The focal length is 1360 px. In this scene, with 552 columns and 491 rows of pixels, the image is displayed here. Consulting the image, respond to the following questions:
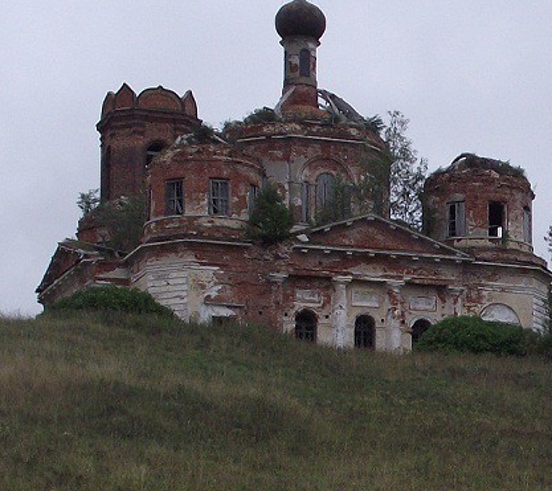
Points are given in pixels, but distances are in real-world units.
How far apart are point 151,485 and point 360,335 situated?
869 inches

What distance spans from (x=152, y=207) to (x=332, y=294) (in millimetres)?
6104

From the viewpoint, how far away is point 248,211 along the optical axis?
41.0 meters

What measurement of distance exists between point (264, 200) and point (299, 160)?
4952mm

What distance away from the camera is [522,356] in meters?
37.0

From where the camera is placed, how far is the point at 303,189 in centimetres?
4483

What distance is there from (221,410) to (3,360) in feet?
17.4

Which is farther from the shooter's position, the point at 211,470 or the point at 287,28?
the point at 287,28

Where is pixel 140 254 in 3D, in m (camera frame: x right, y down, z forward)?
(-4.10, 0.28, 41.43)

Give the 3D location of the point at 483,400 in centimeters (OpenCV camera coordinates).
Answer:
(443, 330, 2892)

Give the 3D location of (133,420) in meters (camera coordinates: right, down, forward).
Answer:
(-2.47, 3.02, 23.68)

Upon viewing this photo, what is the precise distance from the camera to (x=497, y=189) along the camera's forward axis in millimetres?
43164

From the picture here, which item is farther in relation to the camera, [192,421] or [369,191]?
[369,191]

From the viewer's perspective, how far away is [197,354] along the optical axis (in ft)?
105

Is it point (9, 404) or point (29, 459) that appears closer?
point (29, 459)

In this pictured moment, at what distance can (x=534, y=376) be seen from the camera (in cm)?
3262

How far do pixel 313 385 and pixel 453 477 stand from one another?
8.62m

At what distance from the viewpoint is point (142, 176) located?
2024 inches

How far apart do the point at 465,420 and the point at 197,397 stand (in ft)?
17.0

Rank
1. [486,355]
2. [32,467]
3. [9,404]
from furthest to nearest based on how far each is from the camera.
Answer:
[486,355], [9,404], [32,467]

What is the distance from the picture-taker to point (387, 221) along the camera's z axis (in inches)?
1613

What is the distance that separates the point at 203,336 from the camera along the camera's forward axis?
34.5 m

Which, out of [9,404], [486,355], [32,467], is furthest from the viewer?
[486,355]
